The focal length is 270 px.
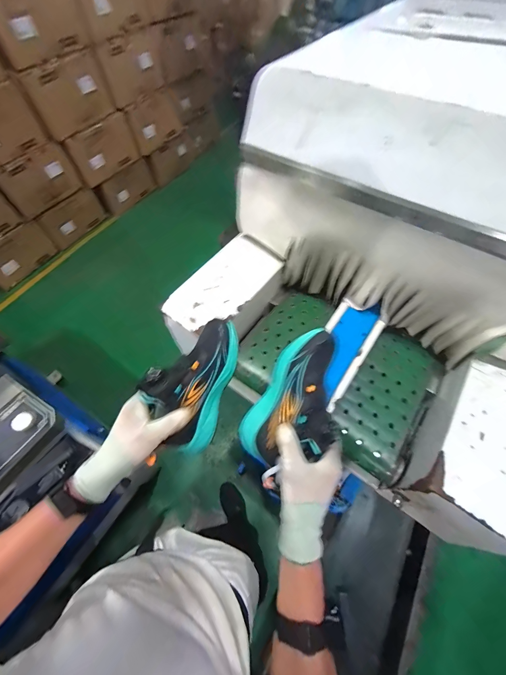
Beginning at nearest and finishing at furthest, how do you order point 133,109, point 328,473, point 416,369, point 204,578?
point 328,473, point 204,578, point 416,369, point 133,109

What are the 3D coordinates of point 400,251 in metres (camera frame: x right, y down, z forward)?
(0.268, -0.156, 0.492)

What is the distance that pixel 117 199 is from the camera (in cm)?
234.1

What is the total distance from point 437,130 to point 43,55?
2.338m

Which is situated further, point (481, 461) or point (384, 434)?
point (384, 434)

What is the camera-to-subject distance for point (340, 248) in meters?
0.553

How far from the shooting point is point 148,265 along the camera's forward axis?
2.318 metres

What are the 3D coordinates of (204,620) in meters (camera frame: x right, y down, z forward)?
(-0.064, 0.372, 0.356)

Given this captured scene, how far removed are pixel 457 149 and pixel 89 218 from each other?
2564 millimetres

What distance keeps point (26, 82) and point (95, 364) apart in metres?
1.752

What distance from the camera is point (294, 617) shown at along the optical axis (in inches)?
12.46

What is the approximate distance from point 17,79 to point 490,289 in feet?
8.242

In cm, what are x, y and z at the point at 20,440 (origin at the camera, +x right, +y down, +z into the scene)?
(-47.2, 21.0, 54.8)

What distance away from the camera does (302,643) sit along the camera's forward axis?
1.002 feet

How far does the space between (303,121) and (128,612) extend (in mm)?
723

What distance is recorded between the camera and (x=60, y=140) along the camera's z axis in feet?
6.046

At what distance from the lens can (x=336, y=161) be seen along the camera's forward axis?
46.1cm

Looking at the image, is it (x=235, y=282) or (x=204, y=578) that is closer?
(x=204, y=578)

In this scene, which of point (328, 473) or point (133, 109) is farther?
point (133, 109)

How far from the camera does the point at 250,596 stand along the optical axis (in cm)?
44.3

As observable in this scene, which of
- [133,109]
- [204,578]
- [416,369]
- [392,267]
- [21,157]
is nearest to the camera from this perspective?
[204,578]

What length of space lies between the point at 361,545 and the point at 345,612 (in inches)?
8.50

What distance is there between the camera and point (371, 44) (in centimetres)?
54.6
